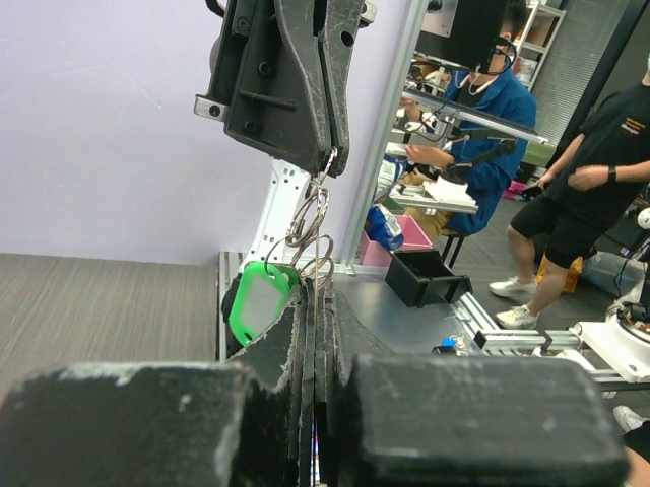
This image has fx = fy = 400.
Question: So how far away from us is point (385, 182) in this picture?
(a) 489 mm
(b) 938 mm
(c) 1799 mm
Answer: b

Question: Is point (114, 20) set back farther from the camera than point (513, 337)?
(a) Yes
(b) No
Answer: b

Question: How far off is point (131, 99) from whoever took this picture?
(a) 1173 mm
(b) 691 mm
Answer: b

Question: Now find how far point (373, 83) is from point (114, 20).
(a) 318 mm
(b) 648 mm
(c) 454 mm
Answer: c

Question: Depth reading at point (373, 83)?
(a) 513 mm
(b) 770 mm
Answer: b

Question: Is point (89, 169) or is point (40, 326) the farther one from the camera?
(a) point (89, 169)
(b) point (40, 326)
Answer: a

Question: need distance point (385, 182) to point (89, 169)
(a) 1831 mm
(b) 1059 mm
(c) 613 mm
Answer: c

